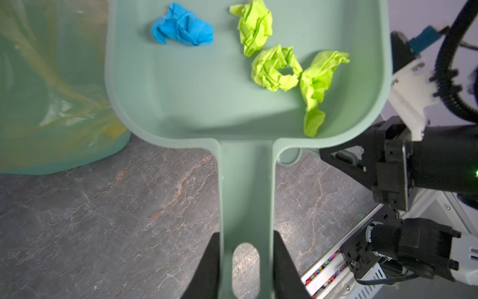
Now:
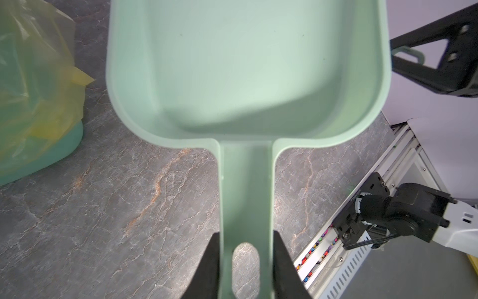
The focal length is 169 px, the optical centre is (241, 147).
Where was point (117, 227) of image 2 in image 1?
[144, 216]
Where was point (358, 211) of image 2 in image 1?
[369, 240]
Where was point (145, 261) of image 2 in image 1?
[162, 251]
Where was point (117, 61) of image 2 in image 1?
moved
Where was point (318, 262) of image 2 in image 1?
[323, 287]
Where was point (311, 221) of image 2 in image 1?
[317, 241]
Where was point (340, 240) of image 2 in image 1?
[348, 267]
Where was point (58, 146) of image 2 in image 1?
[114, 143]
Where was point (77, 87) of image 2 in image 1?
hidden
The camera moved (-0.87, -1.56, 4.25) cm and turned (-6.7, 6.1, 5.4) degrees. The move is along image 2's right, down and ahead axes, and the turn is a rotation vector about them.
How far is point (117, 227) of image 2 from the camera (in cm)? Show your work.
Match in image 1: (144, 216)
Lens distortion: small
Without the rotation = (144, 216) rotated by (6.7, -6.1, -5.4) degrees = (130, 207)
Disparity in y = 207 - 227 = -20 px
Pixels from centre = 207 - 147 = 60 px
Depth = (focal length · move down - pixels from centre · move ahead) / disparity = (169 · (-1.56) - 60 · 4.25) / (-20) = (-263.64 - 255) / (-20) = -518.64 / (-20) = 25.9 cm
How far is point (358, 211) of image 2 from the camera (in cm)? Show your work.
Match in image 1: (369, 240)
Lens distortion: small, but non-square pixels can throw off triangulation
Depth ≈ 39.8 cm
